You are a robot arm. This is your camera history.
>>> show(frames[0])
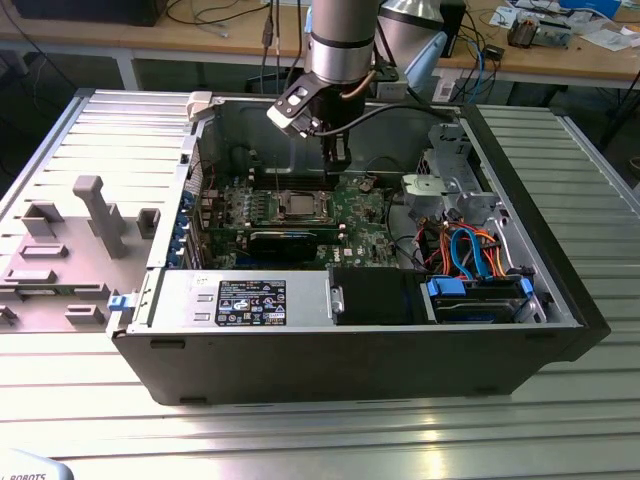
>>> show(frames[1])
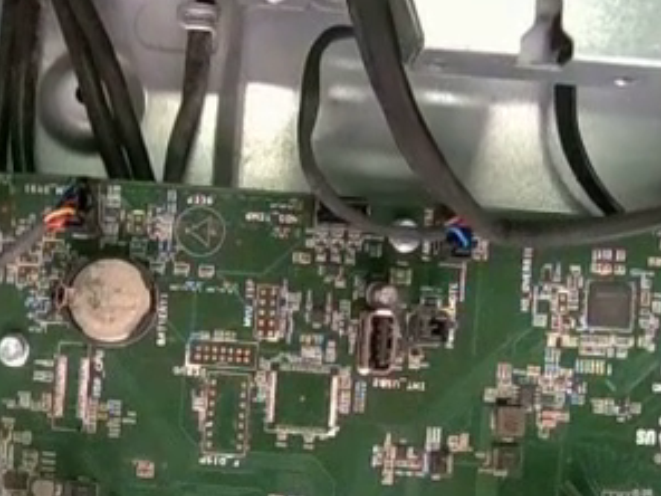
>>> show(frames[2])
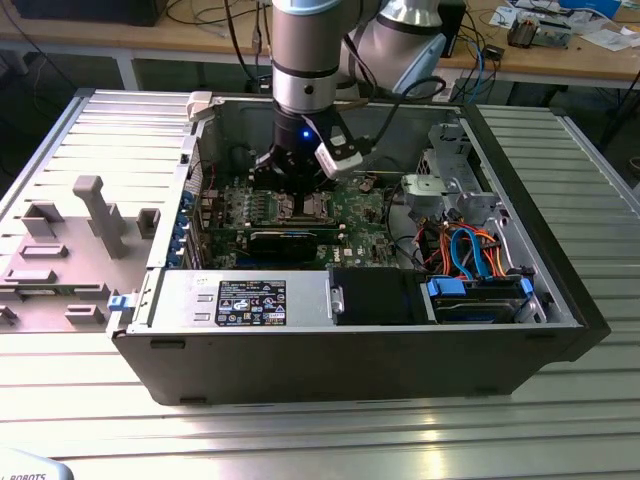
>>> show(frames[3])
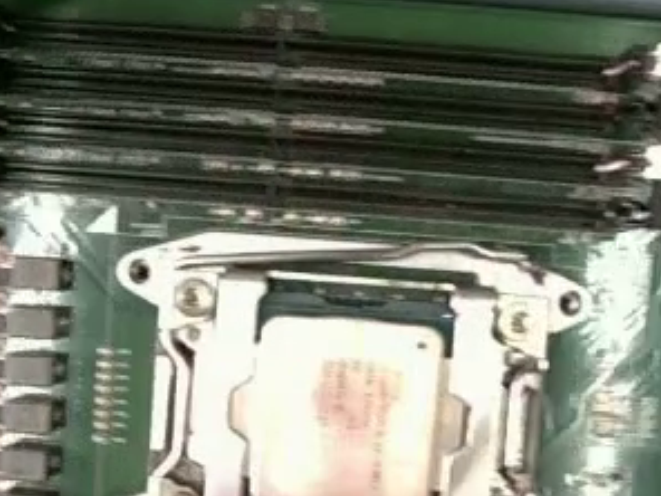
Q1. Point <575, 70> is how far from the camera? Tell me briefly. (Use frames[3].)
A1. The depth is 19.7 centimeters.

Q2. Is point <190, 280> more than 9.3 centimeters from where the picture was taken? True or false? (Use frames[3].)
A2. True

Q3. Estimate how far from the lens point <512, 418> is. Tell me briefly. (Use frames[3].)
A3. 19.0 centimeters, roughly.

